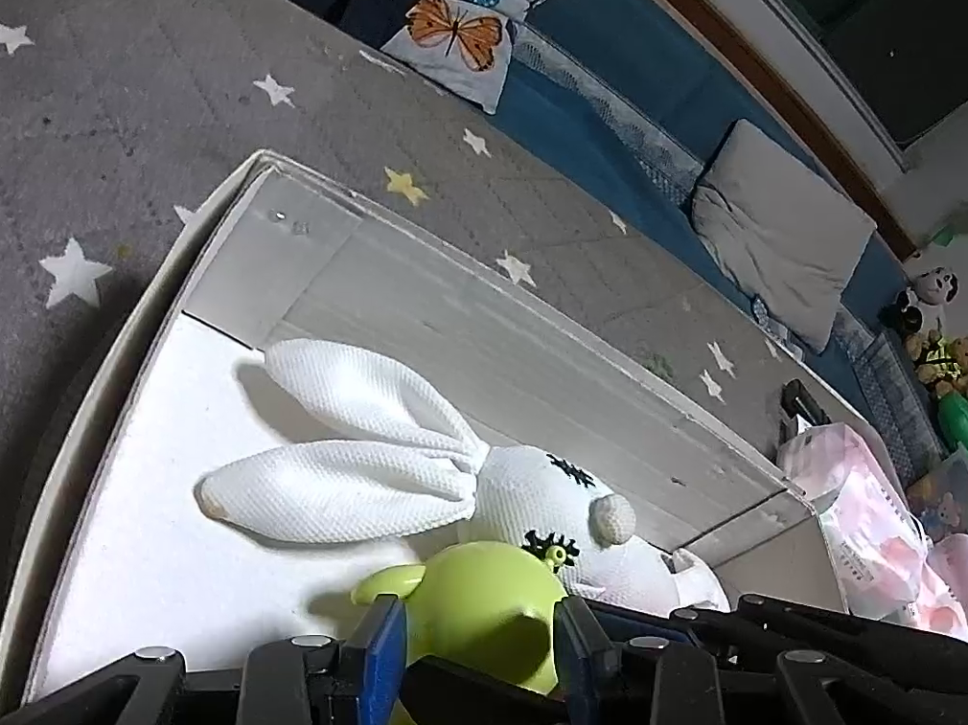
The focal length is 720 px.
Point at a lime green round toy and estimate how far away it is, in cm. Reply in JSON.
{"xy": [478, 611], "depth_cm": 16.5}
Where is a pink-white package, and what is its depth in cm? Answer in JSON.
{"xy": [881, 534], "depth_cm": 42.1}
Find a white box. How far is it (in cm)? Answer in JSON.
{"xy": [114, 362], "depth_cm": 11.7}
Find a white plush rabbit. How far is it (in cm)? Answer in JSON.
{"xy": [402, 477], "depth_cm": 20.0}
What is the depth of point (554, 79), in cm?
160.7
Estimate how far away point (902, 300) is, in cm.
218.3
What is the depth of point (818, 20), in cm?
217.6
